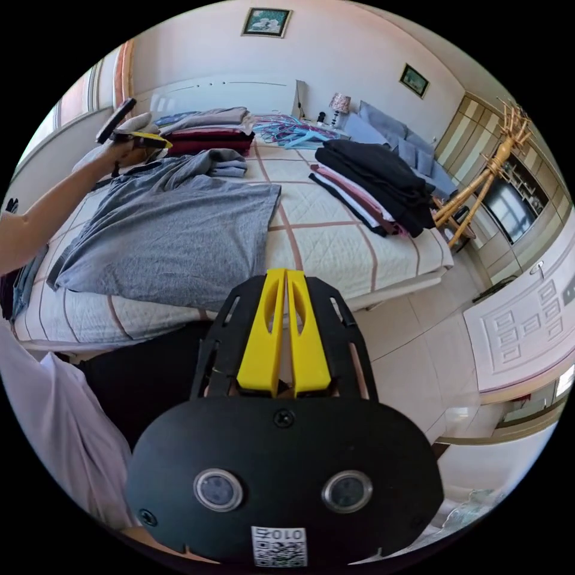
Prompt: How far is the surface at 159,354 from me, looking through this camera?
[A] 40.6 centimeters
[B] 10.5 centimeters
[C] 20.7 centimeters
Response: C

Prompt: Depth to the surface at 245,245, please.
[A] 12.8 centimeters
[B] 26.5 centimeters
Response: B

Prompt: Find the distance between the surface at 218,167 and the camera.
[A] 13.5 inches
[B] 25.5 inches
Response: A

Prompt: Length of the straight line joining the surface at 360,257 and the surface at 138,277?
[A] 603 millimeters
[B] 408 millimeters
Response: B

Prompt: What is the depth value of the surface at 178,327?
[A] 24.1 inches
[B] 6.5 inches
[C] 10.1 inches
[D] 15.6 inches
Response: C

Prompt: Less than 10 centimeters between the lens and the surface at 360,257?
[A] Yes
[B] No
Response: B

